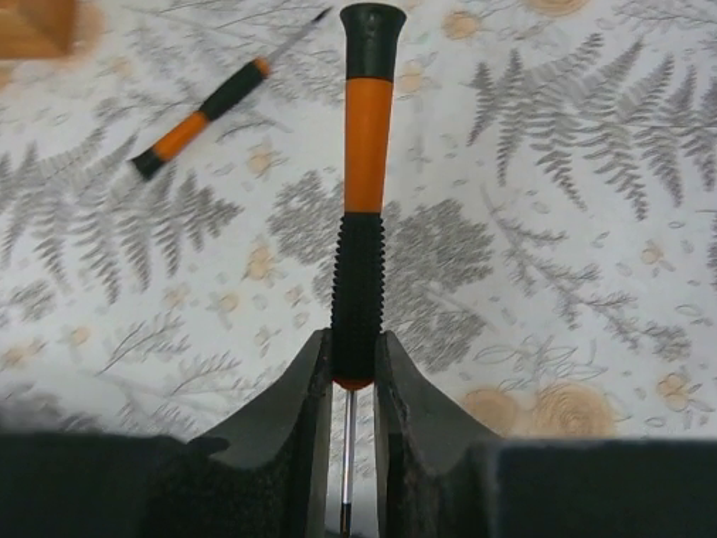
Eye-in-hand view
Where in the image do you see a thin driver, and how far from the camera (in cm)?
[366, 126], 13.2 cm
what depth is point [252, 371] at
29.3 cm
